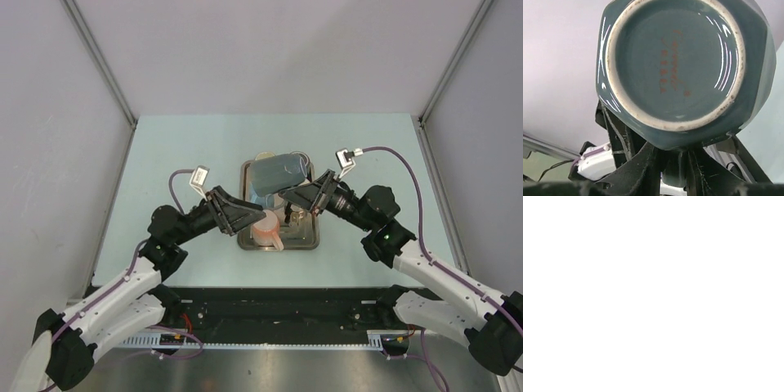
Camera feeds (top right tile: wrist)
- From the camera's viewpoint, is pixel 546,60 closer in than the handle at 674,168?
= no
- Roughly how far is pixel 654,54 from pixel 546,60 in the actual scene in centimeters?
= 72
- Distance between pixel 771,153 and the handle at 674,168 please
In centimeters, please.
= 50
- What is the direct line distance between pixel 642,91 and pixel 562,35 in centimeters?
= 69
